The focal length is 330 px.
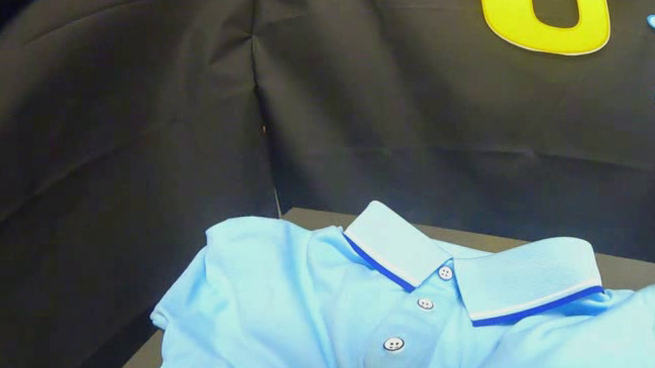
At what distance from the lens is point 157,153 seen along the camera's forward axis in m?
0.53

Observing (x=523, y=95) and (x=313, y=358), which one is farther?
(x=523, y=95)

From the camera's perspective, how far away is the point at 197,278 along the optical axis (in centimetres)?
22.9

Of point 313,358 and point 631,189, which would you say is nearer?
point 313,358

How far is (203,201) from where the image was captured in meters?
0.60

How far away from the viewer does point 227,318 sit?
0.19 meters

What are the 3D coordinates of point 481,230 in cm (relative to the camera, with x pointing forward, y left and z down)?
(68.7, -35.6, 11.4)

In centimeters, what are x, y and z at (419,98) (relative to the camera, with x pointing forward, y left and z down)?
(65.1, -18.0, -21.6)

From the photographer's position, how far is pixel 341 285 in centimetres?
19.2

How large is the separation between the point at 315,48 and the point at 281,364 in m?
0.66

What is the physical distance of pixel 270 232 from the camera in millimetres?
249

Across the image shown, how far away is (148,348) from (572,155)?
2.574ft

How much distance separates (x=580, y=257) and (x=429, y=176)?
558 millimetres

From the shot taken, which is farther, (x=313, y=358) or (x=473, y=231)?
(x=473, y=231)

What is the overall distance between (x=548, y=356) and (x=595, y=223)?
673mm

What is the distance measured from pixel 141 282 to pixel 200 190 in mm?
227

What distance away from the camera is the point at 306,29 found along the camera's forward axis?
2.057ft

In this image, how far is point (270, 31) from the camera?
63.5 cm

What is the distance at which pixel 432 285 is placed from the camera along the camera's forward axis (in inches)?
7.23

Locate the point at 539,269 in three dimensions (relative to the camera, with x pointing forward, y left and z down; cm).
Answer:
(15.7, -12.5, 5.4)
